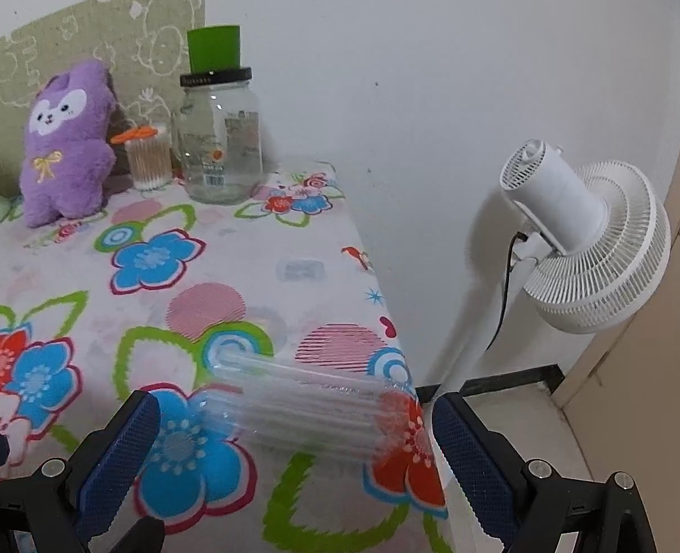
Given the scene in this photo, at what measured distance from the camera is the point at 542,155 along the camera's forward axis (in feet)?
1.18

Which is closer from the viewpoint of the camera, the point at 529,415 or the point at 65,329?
the point at 65,329

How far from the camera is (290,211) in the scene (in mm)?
334

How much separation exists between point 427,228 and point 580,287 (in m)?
0.28

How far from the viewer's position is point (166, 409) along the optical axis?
0.15 m

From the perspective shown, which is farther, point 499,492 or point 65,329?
point 65,329

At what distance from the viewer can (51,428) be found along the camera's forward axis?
126mm

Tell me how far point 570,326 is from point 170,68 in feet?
2.12

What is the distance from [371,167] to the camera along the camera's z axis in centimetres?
49.8

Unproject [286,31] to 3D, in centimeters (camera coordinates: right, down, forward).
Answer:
(-5.7, -31.7, 35.8)

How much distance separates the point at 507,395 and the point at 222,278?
111.0 cm

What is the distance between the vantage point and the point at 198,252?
0.27 m

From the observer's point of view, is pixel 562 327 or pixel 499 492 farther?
pixel 562 327

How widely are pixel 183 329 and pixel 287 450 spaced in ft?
0.34

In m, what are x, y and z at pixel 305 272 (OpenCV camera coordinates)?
(-0.026, -0.003, 0.257)

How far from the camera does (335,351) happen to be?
200mm

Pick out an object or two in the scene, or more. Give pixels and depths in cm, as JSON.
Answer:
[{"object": "white floor fan", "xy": [589, 246], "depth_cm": 39.0}]

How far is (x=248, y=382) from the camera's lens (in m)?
0.18
